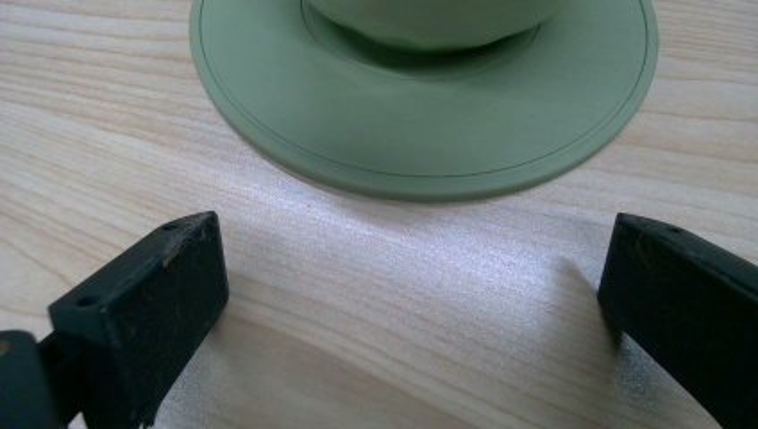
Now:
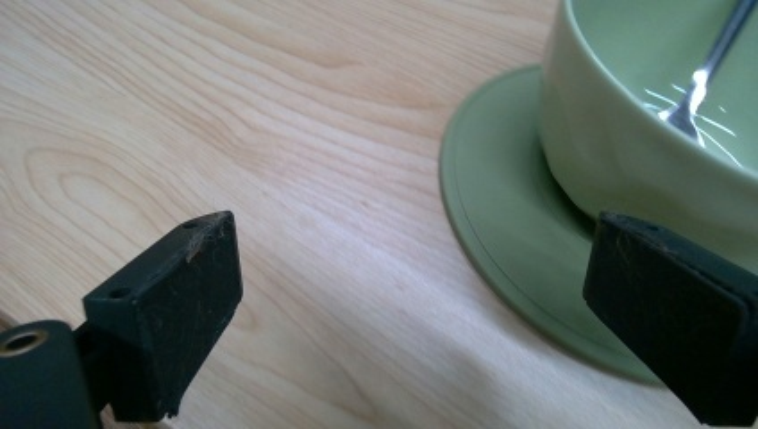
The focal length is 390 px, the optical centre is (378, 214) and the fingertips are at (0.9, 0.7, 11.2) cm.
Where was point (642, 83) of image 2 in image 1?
out of view
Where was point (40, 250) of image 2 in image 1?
out of view
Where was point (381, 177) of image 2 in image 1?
[121, 55]
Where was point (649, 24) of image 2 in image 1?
out of view
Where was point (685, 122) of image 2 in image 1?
out of view
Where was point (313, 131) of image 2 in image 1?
[35, 21]
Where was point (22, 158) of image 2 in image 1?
out of view
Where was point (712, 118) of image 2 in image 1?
out of view
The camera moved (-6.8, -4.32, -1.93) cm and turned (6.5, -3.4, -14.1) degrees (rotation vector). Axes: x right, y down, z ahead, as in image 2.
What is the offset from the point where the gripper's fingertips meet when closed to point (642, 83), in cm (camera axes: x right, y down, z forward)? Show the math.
Match in image 1: out of view, so can't triangulate
Depth by eye ≈ 17.1 cm
Right of the camera = (x - centre x) * depth / focal length = (642 - 378) * 17.1 / 390 = 11.6 cm
Down from the camera = (y - centre y) * depth / focal length = (83 - 214) * 17.1 / 390 = -5.7 cm
Offset = (right, down, depth) - fingertips = (11.6, -5.7, 17.1) - (0.9, 0.7, 11.2) = (10.7, -6.4, 5.9) cm
Between the fingers? no
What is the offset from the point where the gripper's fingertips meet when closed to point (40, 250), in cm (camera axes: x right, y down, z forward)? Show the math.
Match in image 1: out of view, so can't triangulate
Depth by eye ≈ 13.8 cm
Right of the camera = (x - centre x) * depth / focal length = (40 - 378) * 13.8 / 390 = -12.0 cm
Down from the camera = (y - centre y) * depth / focal length = (250 - 214) * 13.8 / 390 = 1.3 cm
Offset = (right, down, depth) - fingertips = (-12.0, 1.3, 13.8) - (0.9, 0.7, 11.2) = (-12.9, 0.6, 2.6) cm
Between the fingers? no
